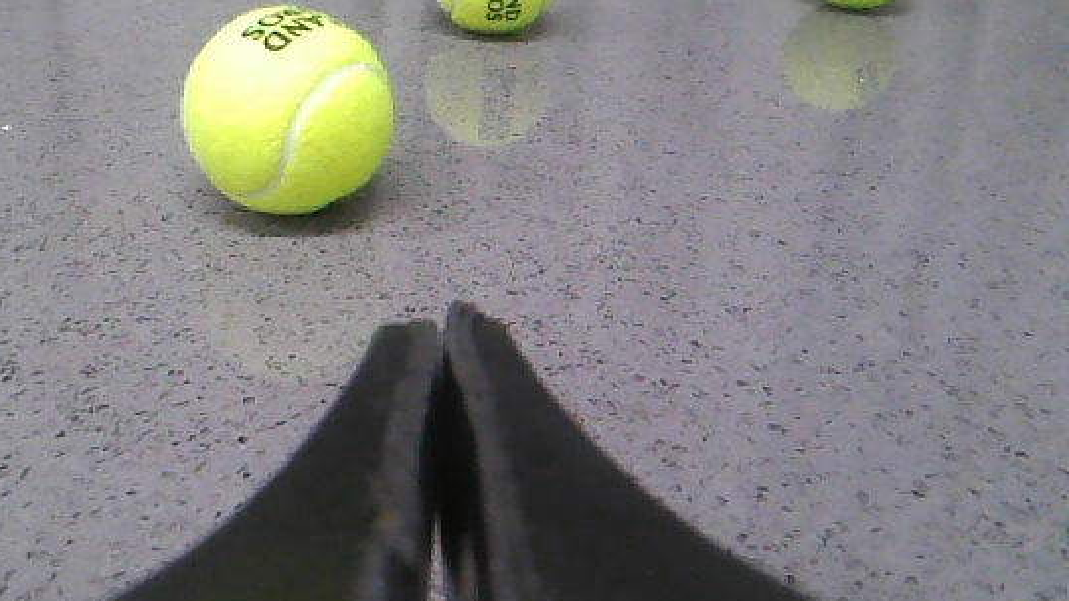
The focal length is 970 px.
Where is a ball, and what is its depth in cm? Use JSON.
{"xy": [287, 109], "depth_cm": 29.0}
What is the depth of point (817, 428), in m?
0.24
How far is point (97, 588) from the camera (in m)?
0.19
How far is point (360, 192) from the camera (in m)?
0.34
